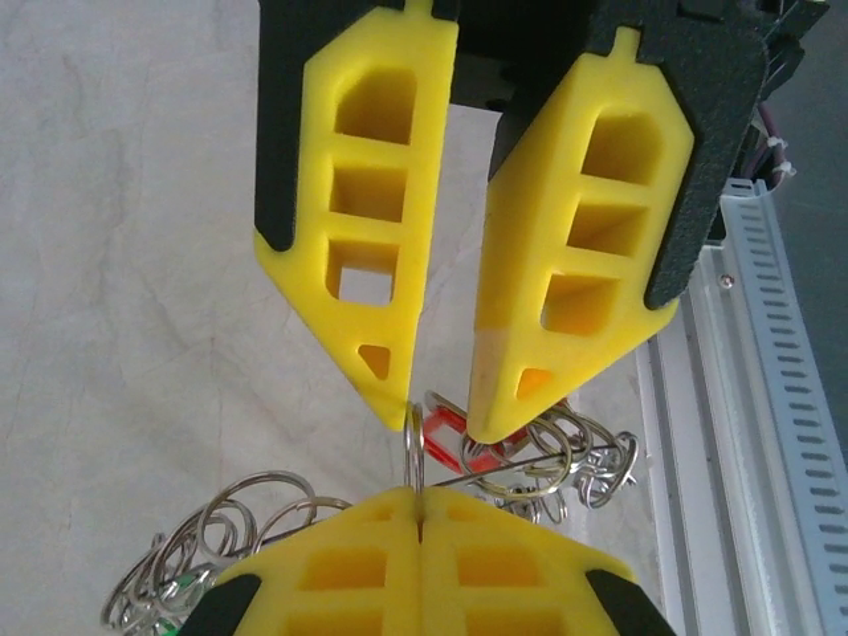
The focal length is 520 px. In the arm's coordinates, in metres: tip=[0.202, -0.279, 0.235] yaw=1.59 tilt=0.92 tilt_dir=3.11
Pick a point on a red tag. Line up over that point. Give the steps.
Red tag: at (451, 439)
Where the gripper would land: (396, 560)
Gap right in the picture ≈ 0.032 m
Gap up in the picture ≈ 0.066 m
Picture right, in the arm's axes = (cos(yaw), sin(yaw)) = (cos(1.59), sin(1.59)) = (-0.019, 1.000)
Picture up, in the arm's axes = (-sin(yaw), cos(yaw)) = (-1.000, -0.019)
Move = gap right × picture right + gap up × picture up = 0.032 × (-0.019, 1.000) + 0.066 × (-1.000, -0.019) = (-0.067, 0.031) m
Target = tip + move = (0.202, -0.279) + (-0.067, 0.031) = (0.135, -0.248) m
Length of the move = √((-0.067)² + 0.031²) = 0.074 m
Already lined up (within 0.02 m)? 0.074 ≥ 0.02, so no
